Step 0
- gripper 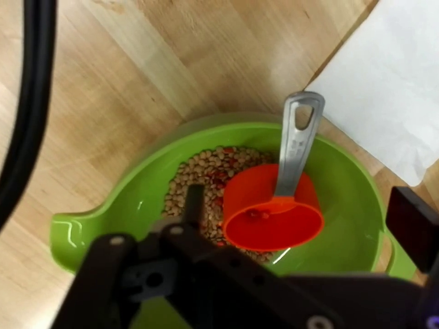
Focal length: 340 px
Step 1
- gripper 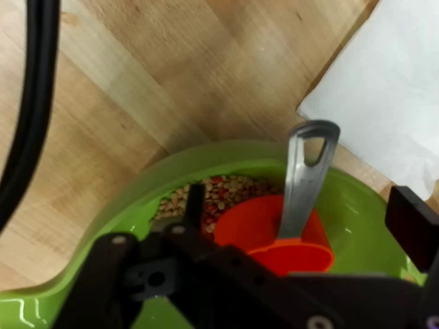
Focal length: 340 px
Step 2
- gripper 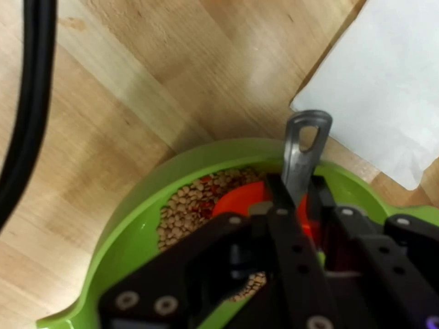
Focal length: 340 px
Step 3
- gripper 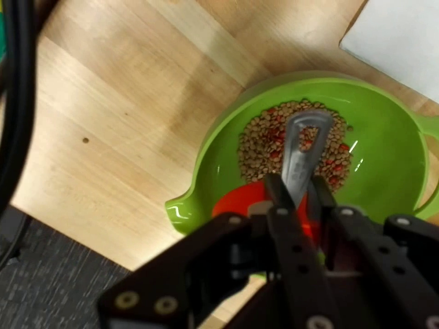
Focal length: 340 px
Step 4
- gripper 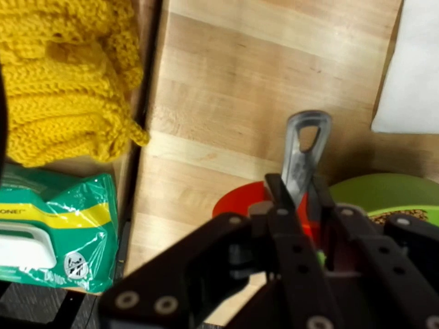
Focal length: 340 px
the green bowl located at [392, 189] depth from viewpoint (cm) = 24.6
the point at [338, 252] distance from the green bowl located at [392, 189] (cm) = 15.2
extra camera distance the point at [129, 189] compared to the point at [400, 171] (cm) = 6.1
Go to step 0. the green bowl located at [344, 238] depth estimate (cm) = 25.6
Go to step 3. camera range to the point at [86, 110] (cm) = 32.5
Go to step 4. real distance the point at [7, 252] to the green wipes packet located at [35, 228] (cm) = 3.8
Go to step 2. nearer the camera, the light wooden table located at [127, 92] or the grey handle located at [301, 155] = grey handle
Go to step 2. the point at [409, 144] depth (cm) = 27.2
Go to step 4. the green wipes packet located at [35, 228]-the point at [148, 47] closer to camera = point at [148, 47]
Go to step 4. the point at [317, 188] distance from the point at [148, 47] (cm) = 19.9
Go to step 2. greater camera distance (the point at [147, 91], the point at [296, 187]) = point at [147, 91]
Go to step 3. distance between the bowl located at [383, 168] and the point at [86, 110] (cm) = 28.3
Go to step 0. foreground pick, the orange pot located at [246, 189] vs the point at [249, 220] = orange pot located at [246, 189]
